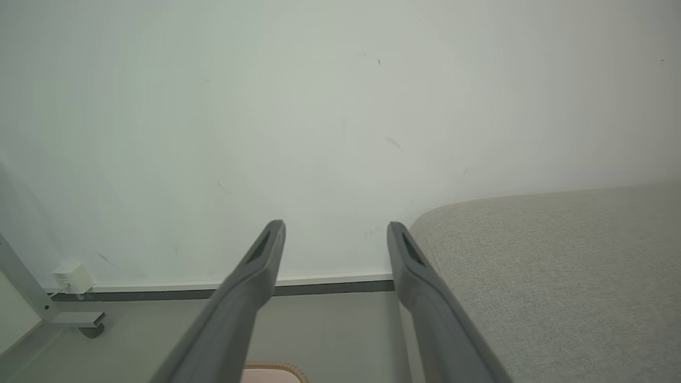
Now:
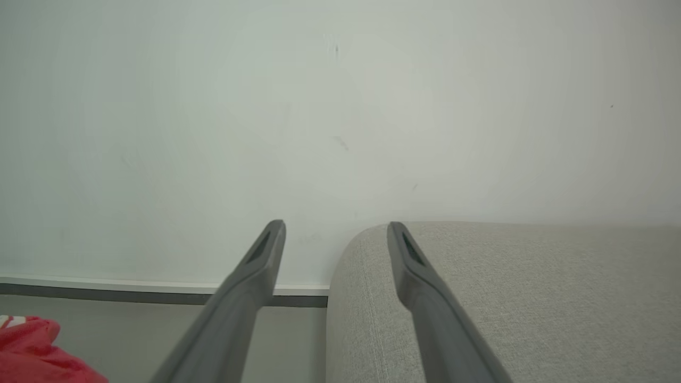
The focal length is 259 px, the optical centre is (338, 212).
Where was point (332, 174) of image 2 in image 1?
[387, 170]
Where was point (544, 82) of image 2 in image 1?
[584, 49]
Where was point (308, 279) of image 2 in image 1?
[376, 266]
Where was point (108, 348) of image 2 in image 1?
hidden
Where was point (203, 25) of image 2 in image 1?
[269, 67]
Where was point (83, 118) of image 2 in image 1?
[188, 155]
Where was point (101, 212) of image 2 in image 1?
[206, 227]
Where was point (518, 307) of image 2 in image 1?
[571, 259]
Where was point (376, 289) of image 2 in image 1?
[443, 259]
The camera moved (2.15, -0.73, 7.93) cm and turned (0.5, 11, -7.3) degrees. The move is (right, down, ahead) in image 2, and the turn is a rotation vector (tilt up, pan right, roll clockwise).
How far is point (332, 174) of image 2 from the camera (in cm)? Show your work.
Match in image 1: (387, 170)
Lens distortion: small
With the camera's turn undone = (387, 170) rotated by (-0.5, -11, 7.3) degrees = (341, 176)
Disparity in x = 341 - 332 = 9 px, too small to triangulate
Depth by eye ≈ 52.8 cm
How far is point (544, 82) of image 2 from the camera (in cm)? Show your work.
Match in image 1: (584, 49)
Lens distortion: too large to triangulate
Depth by eye ≈ 45.8 cm
